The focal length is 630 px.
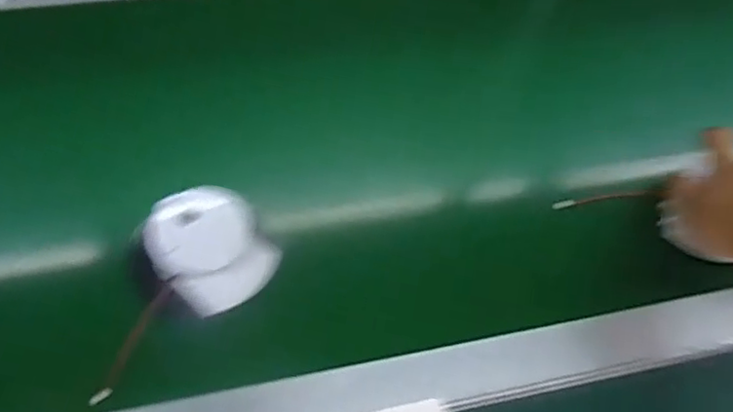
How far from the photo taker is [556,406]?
487 mm

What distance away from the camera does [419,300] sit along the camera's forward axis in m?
0.686

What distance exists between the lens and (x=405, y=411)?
0.417 m

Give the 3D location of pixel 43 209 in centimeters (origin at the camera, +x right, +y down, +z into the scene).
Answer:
(-54.1, 0.7, 99.6)

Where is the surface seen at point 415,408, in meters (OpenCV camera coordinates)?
(0.028, 0.128, 0.419)

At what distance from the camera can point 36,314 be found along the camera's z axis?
2.365 ft

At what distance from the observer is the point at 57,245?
102.4 cm

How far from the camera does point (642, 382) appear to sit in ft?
1.592

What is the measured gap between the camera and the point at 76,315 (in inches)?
29.91

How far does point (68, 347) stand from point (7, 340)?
0.077 m

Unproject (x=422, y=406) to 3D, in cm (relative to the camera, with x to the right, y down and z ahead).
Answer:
(3.3, 12.7, 42.1)

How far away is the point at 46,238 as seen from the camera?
1.007 meters

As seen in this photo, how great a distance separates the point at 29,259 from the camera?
3.207 ft
